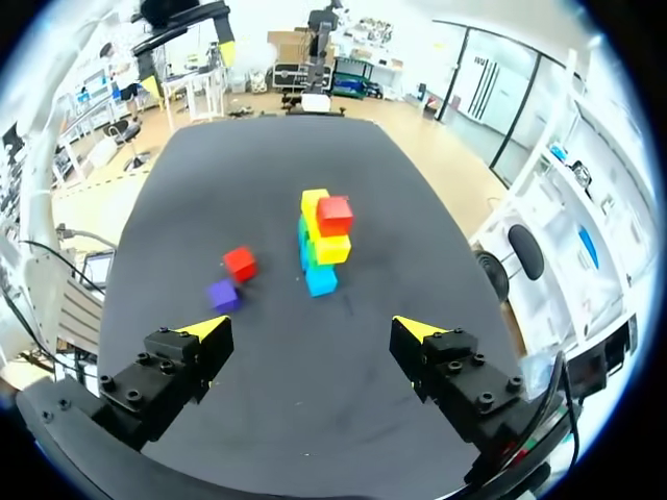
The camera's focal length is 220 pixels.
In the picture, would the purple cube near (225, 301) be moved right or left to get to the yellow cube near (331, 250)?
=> right
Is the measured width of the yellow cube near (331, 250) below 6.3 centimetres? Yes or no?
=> yes
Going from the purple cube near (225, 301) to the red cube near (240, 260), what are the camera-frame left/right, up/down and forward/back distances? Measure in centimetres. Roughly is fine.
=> 1 centimetre to the right / 4 centimetres up / 3 centimetres forward
